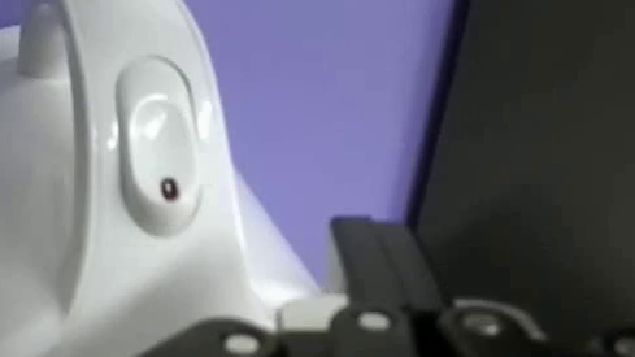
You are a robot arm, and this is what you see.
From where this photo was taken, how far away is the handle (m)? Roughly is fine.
Roughly 0.22 m.
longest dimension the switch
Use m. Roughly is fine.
Roughly 0.04 m.
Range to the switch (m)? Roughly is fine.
Roughly 0.21 m.
